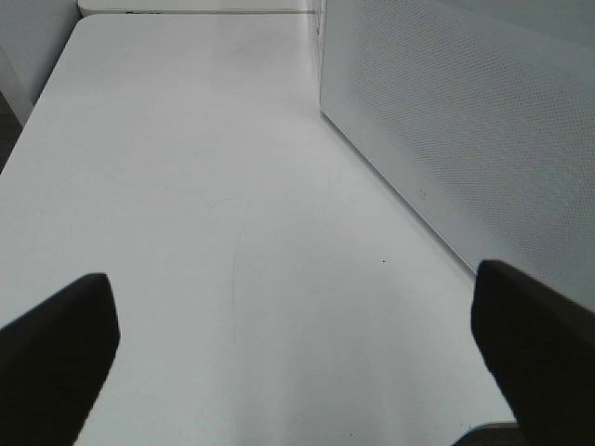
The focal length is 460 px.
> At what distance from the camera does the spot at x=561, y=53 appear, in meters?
0.261 m.
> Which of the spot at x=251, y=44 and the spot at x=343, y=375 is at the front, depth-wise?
The spot at x=343, y=375.
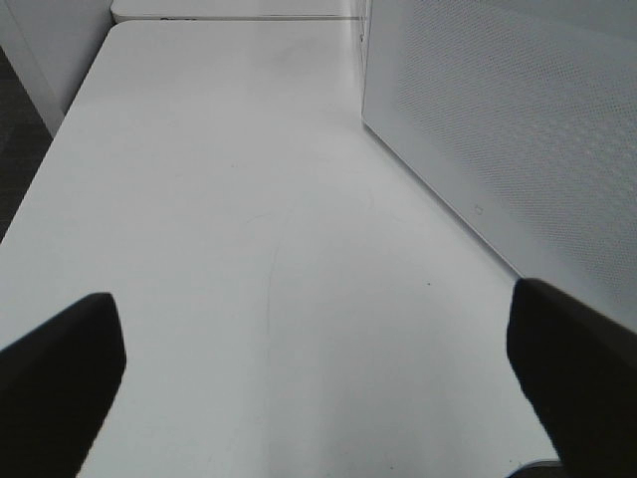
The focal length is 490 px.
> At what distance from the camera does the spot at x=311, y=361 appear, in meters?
0.380 m.
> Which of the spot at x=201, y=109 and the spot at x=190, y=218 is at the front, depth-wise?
The spot at x=190, y=218.
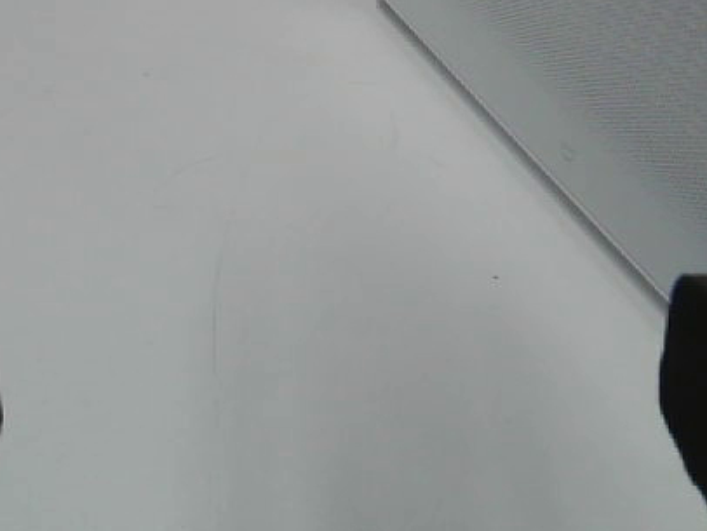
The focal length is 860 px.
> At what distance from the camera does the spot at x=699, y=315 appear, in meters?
0.113 m.
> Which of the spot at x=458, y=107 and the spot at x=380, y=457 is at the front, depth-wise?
The spot at x=380, y=457.
